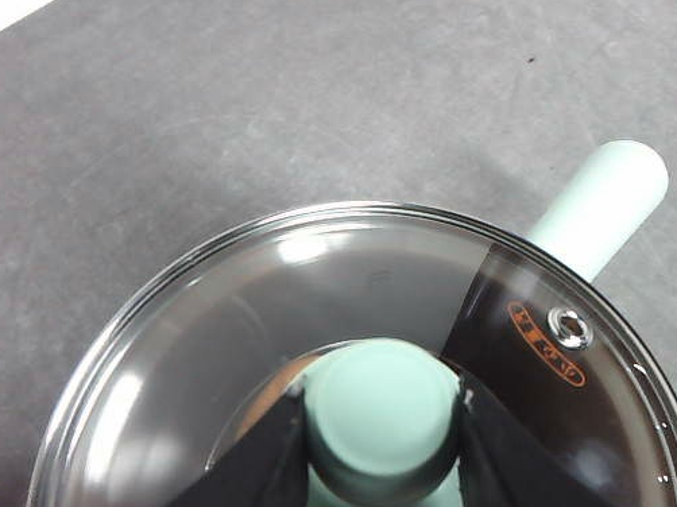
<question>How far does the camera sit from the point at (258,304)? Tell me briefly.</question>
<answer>That's 0.184 m.</answer>
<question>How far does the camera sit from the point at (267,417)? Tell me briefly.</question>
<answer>That's 0.106 m.</answer>
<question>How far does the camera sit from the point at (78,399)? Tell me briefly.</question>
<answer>That's 0.161 m.</answer>
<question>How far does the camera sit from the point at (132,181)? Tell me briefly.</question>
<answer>That's 0.373 m.</answer>
